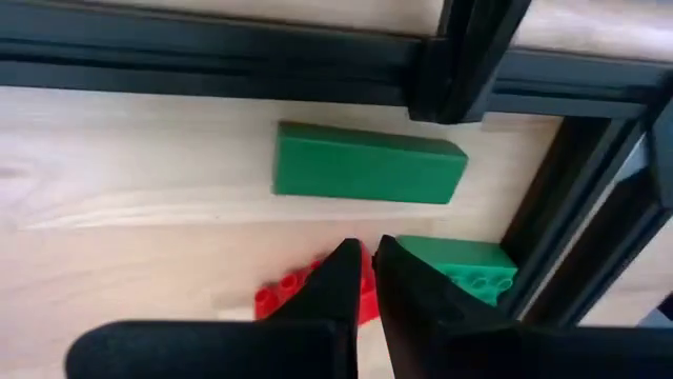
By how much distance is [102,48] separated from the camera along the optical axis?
0.280ft

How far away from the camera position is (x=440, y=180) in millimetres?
136

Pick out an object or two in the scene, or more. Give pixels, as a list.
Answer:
- red brick [284,298]

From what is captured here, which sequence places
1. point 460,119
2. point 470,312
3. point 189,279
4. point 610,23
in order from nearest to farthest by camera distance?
point 470,312 → point 460,119 → point 610,23 → point 189,279

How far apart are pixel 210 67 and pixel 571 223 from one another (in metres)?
0.165

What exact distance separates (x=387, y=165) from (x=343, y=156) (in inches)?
0.70

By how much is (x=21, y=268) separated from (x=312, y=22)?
154 millimetres

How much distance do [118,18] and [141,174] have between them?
5.9 centimetres

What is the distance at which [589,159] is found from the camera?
0.450 ft

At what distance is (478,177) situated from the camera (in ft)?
0.511

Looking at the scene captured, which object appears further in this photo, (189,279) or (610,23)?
(189,279)

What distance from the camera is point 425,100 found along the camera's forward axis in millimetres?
103

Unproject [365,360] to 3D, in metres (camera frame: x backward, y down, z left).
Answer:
(-0.237, 0.118, -0.020)

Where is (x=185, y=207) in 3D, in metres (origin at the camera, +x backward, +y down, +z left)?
(-0.137, 0.007, 0.061)

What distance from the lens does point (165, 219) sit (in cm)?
13.9

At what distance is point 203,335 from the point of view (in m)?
0.034

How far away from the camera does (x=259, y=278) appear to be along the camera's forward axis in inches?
6.65

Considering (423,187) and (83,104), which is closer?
(83,104)
